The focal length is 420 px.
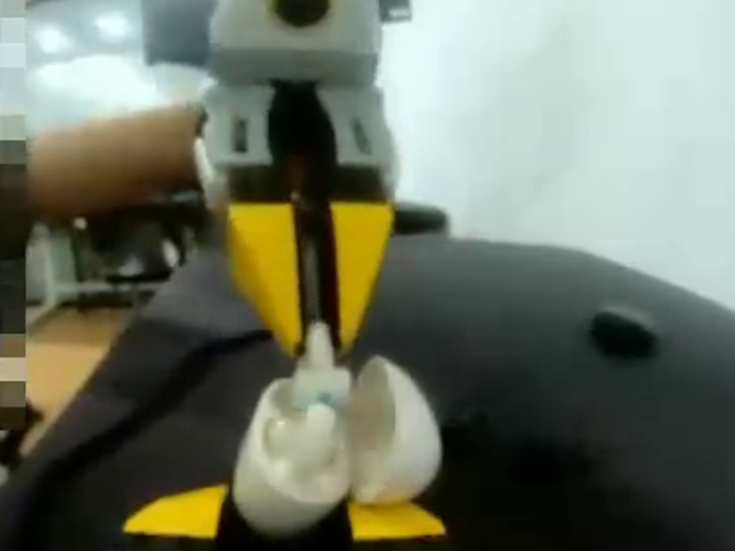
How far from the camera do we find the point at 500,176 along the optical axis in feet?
3.57

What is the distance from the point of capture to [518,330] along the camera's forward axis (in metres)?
0.30

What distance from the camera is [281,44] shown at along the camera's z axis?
0.16 meters

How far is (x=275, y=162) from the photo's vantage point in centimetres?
15.4

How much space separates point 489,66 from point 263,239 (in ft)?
3.79

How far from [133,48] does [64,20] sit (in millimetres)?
602

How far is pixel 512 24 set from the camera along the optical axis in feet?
2.88

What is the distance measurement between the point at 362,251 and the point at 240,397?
9.6 cm

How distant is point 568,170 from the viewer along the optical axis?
31.45 inches

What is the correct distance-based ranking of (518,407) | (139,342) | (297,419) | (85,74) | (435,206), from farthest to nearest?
(85,74), (435,206), (139,342), (518,407), (297,419)

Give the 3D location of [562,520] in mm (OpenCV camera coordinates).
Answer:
(69, 78, 111)

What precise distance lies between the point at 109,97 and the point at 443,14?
2.12m

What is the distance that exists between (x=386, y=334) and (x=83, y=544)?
219 millimetres

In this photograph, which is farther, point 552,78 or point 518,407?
point 552,78

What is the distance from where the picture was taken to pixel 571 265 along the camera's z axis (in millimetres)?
586

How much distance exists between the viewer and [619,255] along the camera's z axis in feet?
2.19

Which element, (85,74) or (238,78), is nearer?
(238,78)

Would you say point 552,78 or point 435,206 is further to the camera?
point 435,206

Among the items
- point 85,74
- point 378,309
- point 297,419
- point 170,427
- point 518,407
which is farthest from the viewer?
point 85,74

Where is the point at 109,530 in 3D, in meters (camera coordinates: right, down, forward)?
(-0.073, 0.077, 0.089)

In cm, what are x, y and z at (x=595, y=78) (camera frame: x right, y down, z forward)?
(45.4, -37.5, 65.2)

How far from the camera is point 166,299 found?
12.75 inches

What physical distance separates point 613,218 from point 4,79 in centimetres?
322.4
